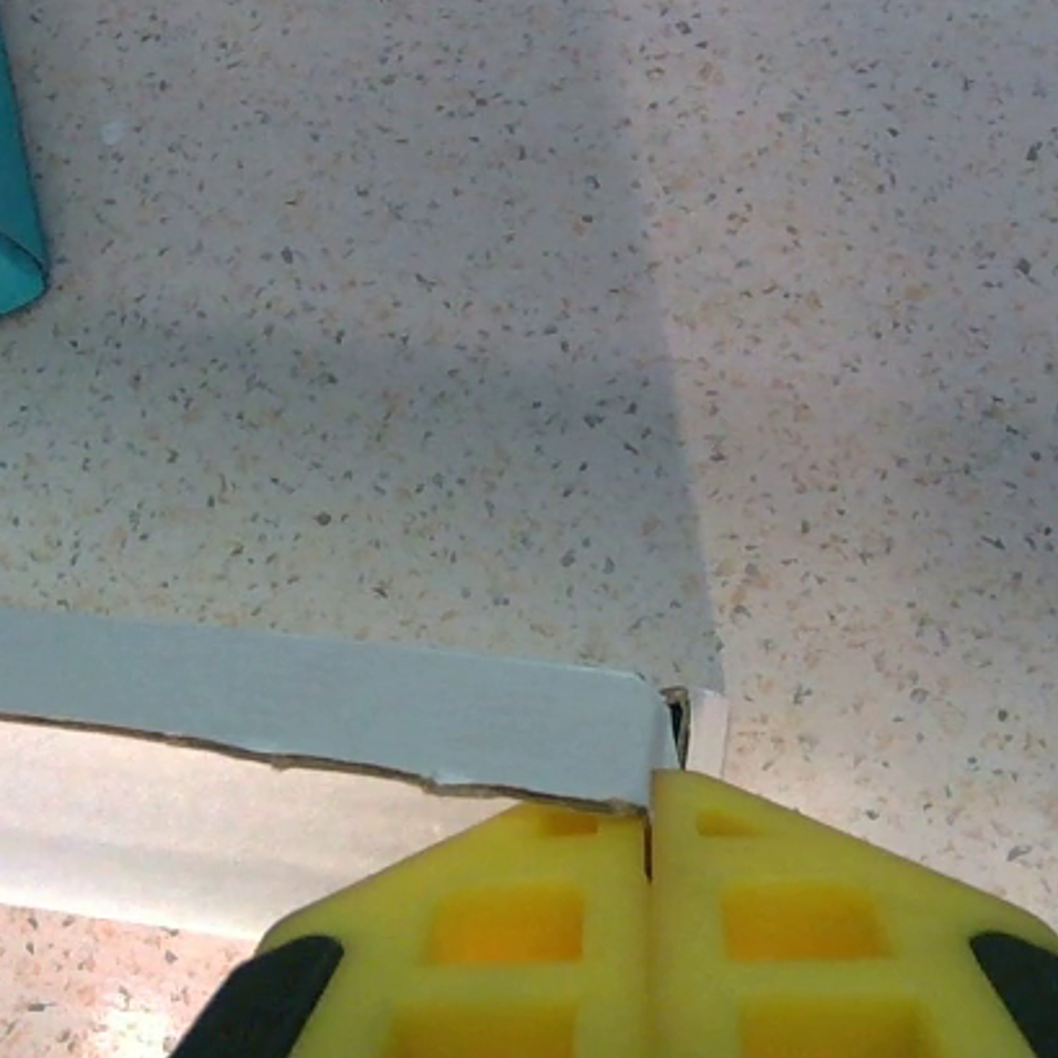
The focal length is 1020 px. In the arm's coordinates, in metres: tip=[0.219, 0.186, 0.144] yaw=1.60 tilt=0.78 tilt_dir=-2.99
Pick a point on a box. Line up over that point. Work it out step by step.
Box: pixel (192, 689)
Spot straight below the gripper: (727, 800)
Error right in the picture ≈ -0.039 m
Error up in the picture ≈ 0.012 m
Picture right, in the arm's axes = (cos(yaw), sin(yaw)) = (cos(1.60), sin(1.60)) = (-0.029, 1.000)
Picture up, in the arm's axes = (-sin(yaw), cos(yaw)) = (-1.000, -0.029)
Move = error right * picture right + error up * picture up = -0.039 * (-0.029, 1.000) + 0.012 * (-1.000, -0.029) = (-0.011, -0.039) m
Goal = tip + move = (0.219, 0.186) + (-0.011, -0.039) = (0.208, 0.147) m
Distance to move = sqrt((-0.011)^2 + (-0.039)^2) = 0.041 m
Lined up before the move (within 0.02 m)? 0.041 >= 0.02, so no
